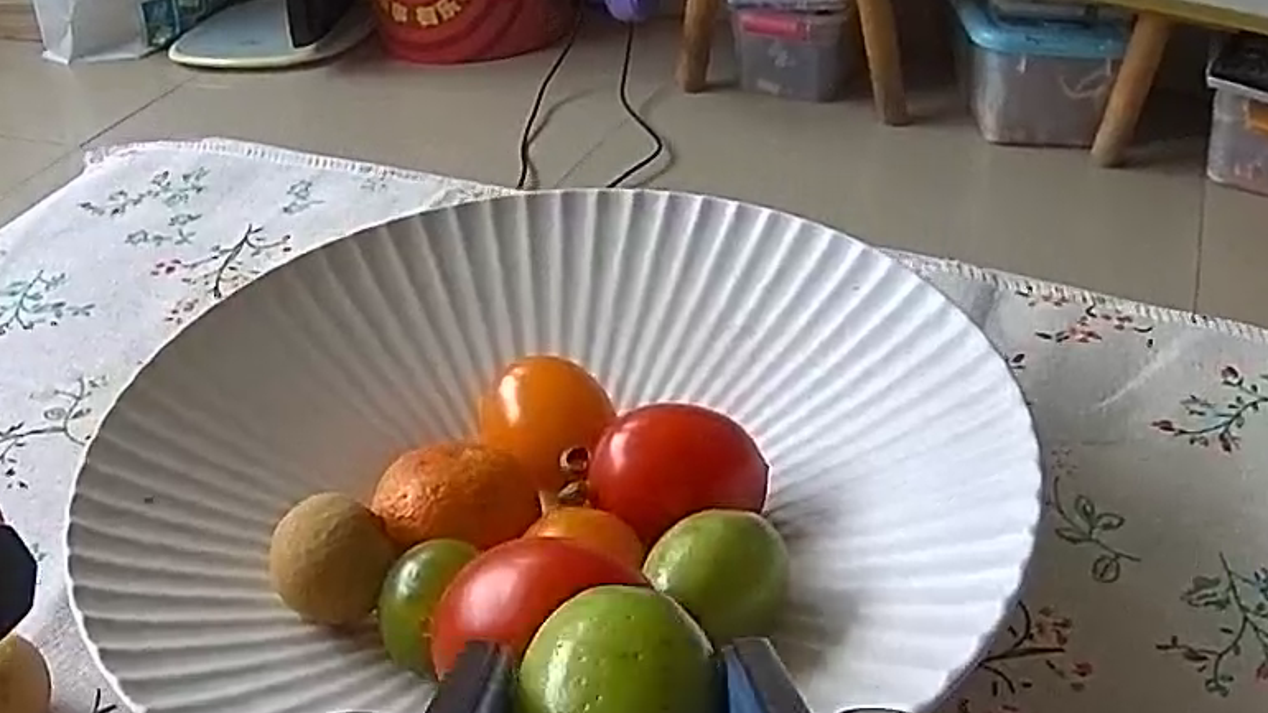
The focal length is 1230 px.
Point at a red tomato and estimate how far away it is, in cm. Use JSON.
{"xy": [664, 465], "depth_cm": 25.5}
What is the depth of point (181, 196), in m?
0.452
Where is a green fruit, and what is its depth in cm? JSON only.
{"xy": [618, 703], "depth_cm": 12.4}
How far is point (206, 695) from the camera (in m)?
0.213
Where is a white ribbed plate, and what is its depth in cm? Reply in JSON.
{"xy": [891, 428], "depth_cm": 27.4}
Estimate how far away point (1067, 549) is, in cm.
27.9
